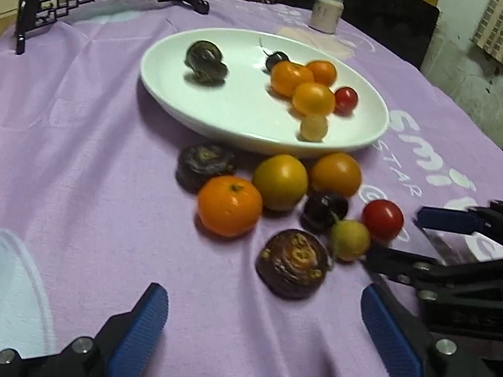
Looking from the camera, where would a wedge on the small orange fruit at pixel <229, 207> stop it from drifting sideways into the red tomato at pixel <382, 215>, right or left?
Right
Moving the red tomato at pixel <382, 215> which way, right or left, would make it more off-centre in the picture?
Right
